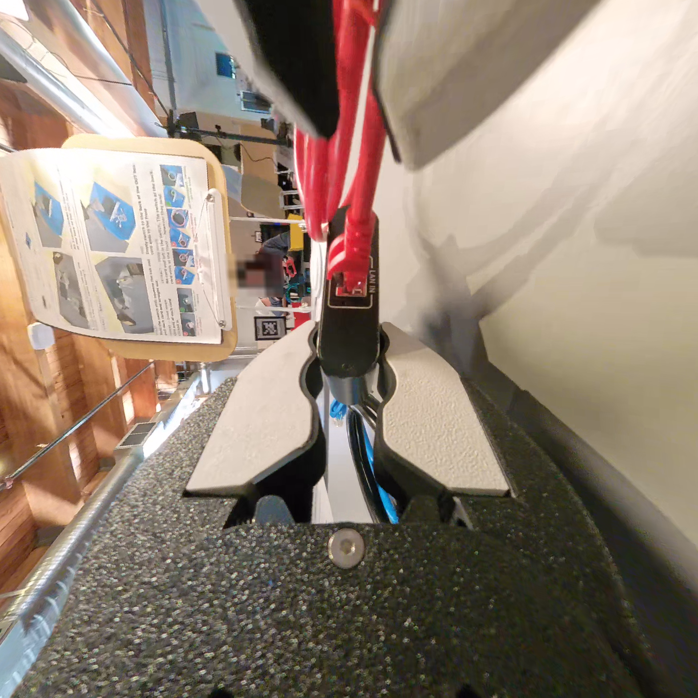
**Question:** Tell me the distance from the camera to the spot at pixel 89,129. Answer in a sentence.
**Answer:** The distance from the camera to the spot at pixel 89,129 is 3.09 m.

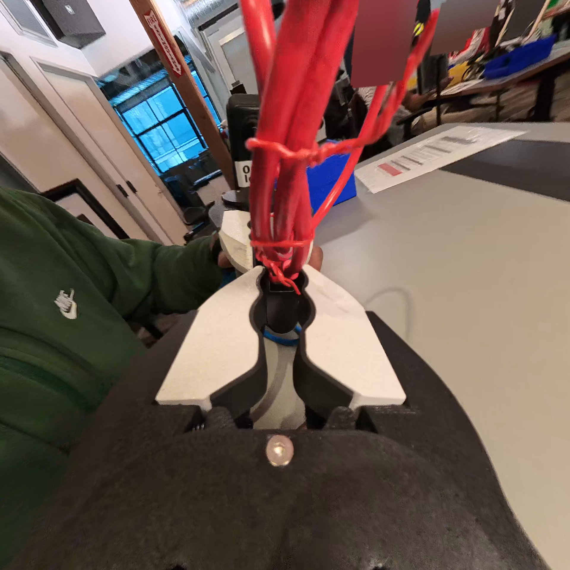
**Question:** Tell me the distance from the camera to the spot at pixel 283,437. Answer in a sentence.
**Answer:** The distance from the camera to the spot at pixel 283,437 is 0.05 m.

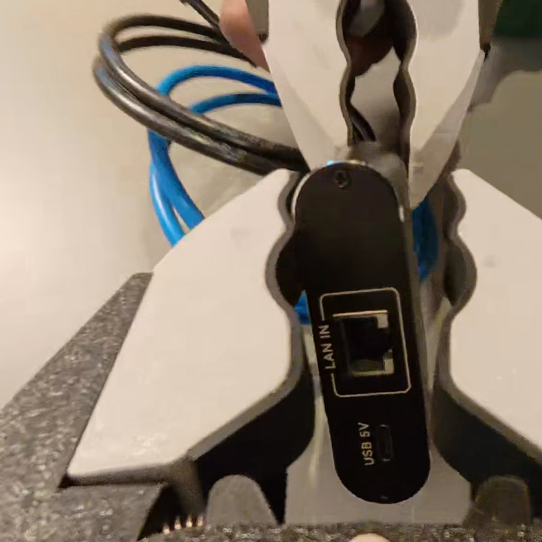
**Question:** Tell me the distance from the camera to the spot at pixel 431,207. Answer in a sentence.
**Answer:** The distance from the camera to the spot at pixel 431,207 is 0.24 m.

